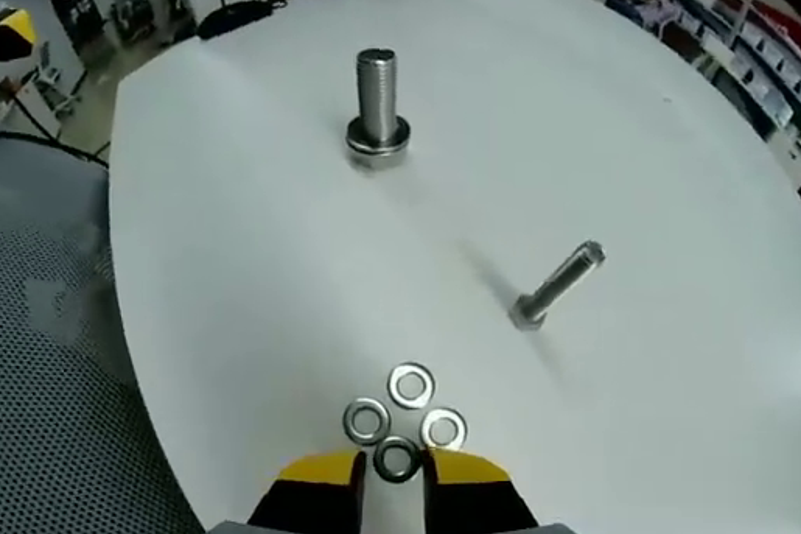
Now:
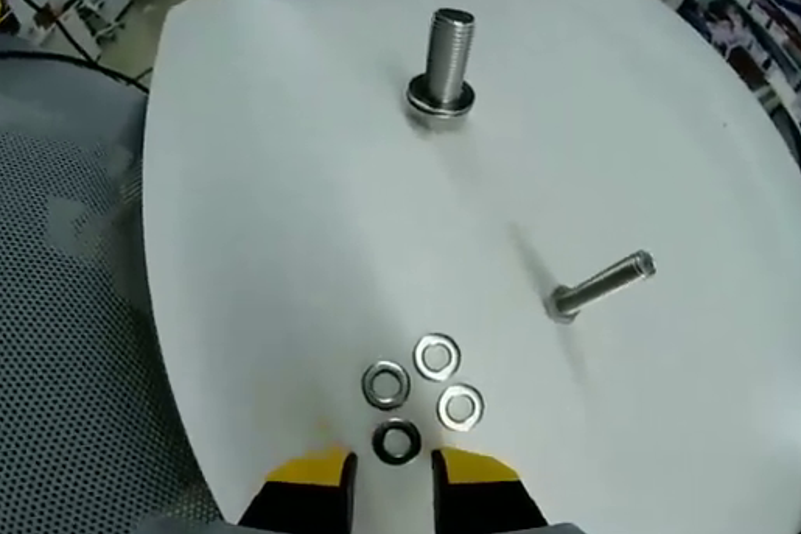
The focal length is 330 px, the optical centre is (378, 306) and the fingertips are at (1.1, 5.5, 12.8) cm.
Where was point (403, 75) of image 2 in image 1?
[341, 120]
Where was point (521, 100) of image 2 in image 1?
[457, 123]
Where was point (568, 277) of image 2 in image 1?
[528, 285]
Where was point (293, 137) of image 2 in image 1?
[246, 195]
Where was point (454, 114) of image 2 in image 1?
[394, 150]
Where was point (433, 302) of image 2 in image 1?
[400, 332]
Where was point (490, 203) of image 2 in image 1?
[439, 227]
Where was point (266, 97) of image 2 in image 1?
[218, 159]
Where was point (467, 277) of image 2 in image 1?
[428, 303]
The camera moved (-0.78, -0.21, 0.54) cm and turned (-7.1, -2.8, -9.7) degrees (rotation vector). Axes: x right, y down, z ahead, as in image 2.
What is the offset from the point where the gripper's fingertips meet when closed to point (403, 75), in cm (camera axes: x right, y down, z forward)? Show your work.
Same point in image 1: (341, 120)
Lens distortion: too large to triangulate
Depth ≈ 17.2 cm
Right of the camera ≈ 1.6 cm
Down from the camera ≈ -14.7 cm
Offset = (right, down, depth) - fingertips = (1.6, -14.7, 17.2) - (1.1, 5.5, 12.8) = (0.5, -20.2, 4.4) cm
If I closed now, would that point be between the fingertips? no
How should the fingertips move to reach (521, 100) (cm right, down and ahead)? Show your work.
Same point in image 1: (457, 123)
Lens distortion: too large to triangulate
Depth ≈ 16.7 cm
Right of the camera ≈ 9.2 cm
Down from the camera ≈ -13.3 cm
Offset = (right, down, depth) - fingertips = (9.2, -13.3, 16.7) - (1.1, 5.5, 12.8) = (8.1, -18.8, 3.9) cm
If I closed now, would that point be between the fingertips? no
